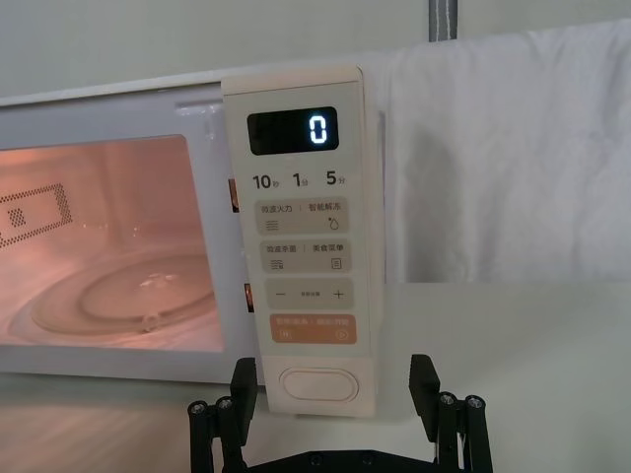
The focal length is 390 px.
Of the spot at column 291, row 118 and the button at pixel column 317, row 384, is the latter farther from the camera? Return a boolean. True
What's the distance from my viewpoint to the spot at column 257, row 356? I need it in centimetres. Close to 27.9 centimetres.
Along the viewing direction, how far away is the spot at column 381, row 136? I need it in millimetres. The spot at column 381, row 136 sits about 538 millimetres away.
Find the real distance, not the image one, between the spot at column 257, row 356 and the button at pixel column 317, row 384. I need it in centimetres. 4.8 centimetres or so.
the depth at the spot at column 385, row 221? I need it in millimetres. Approximately 583 millimetres.
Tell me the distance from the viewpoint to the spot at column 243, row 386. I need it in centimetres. Approximately 15.5 centimetres.
